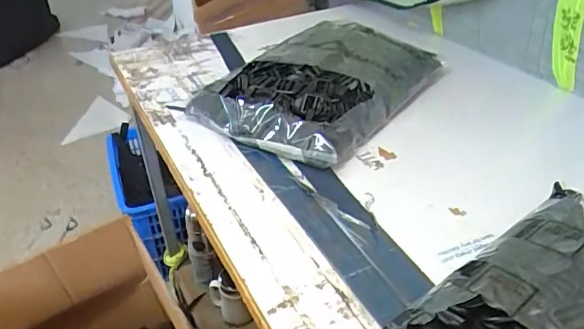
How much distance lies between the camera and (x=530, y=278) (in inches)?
15.89

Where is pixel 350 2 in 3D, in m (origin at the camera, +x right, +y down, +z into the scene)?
(0.140, -0.388, 1.098)

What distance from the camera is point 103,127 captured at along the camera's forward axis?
210.8 centimetres

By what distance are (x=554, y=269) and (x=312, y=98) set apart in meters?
0.360

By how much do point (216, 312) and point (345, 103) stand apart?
64.3cm

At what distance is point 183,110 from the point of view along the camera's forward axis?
26.86 inches

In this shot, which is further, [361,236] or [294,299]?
[361,236]

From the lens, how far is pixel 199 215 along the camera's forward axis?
1.788 feet

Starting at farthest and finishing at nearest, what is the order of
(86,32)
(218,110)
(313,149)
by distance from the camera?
(86,32)
(218,110)
(313,149)

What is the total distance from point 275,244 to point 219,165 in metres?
0.174

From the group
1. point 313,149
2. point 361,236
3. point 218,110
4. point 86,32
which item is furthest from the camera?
point 86,32

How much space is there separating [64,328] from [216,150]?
62.0 cm

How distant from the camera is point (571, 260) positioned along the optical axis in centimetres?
41.1

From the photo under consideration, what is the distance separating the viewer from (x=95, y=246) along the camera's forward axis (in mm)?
831

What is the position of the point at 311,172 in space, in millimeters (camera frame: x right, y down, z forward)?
(25, 11, 593)

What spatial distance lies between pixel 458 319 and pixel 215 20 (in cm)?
106.6

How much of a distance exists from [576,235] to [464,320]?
14.2cm

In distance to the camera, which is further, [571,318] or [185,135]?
[185,135]

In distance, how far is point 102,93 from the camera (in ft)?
6.952

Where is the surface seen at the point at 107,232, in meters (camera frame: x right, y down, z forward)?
(-0.333, 0.123, 0.827)

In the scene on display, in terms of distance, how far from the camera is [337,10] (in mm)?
1086

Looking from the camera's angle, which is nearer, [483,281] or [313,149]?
[483,281]

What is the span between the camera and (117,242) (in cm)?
84.4
